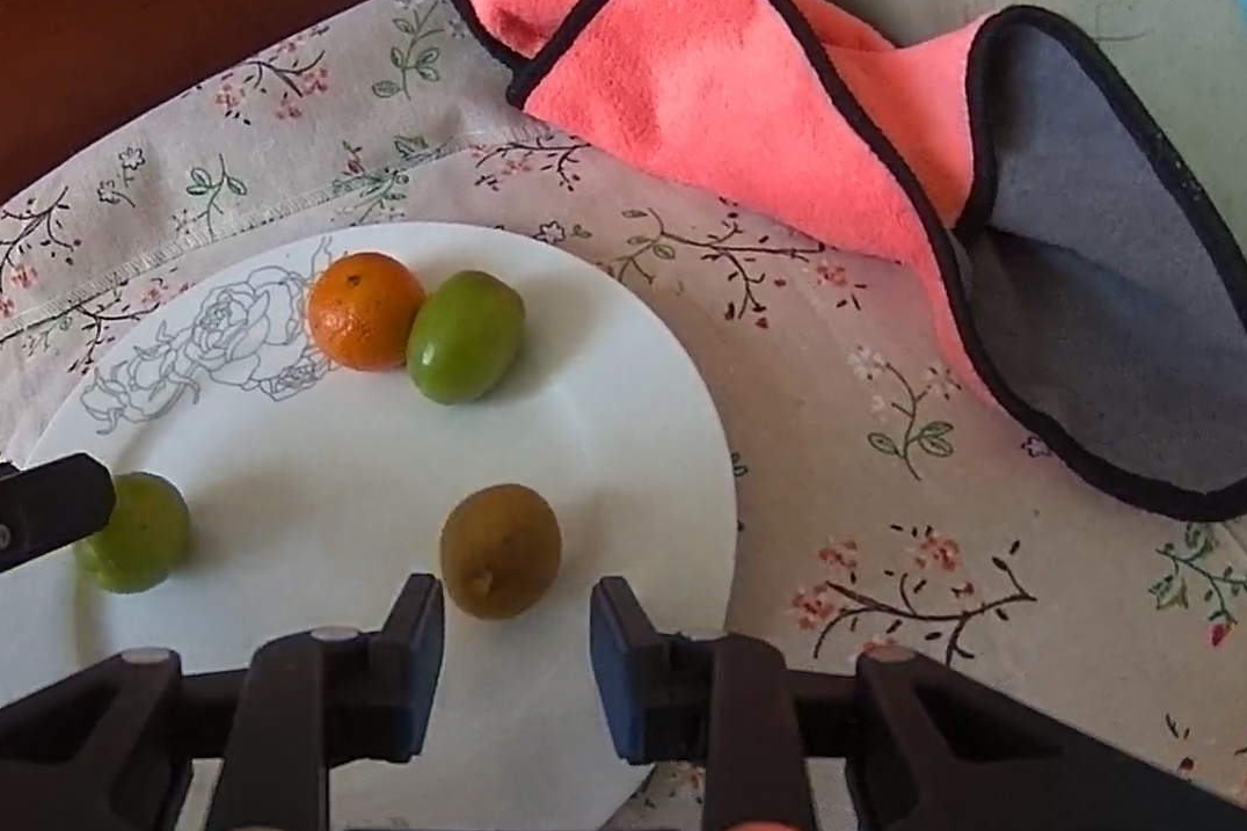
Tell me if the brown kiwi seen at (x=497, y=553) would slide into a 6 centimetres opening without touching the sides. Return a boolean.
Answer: true
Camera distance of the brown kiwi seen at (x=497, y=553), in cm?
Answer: 17.2 centimetres
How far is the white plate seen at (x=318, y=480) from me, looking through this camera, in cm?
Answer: 22.7 centimetres
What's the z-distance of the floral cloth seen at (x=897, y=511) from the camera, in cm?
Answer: 19.0 centimetres
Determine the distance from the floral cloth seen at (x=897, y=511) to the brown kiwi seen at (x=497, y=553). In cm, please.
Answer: 9.7 centimetres
